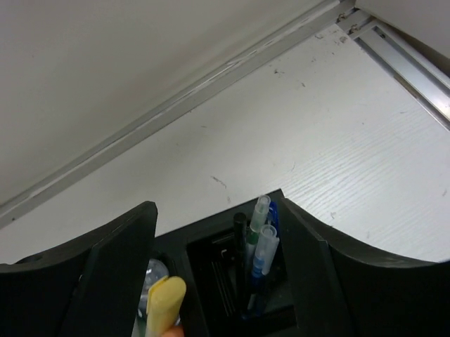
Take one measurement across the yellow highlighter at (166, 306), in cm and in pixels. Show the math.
True size ≈ 2.0 cm
Edge pixels: (146, 304), (179, 308)
Size in pixels = √((179 - 146)² + (308 - 304)²) = 33 px
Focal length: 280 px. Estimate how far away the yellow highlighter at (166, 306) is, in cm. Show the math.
Depth = focal length · true size / size in pixels = 280 · 2.0 / 33 = 17.0 cm
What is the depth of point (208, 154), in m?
0.38
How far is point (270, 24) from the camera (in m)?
0.41
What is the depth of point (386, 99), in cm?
34.2
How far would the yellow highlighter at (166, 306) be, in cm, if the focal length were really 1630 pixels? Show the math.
Depth = focal length · true size / size in pixels = 1630 · 2.0 / 33 = 98.8 cm
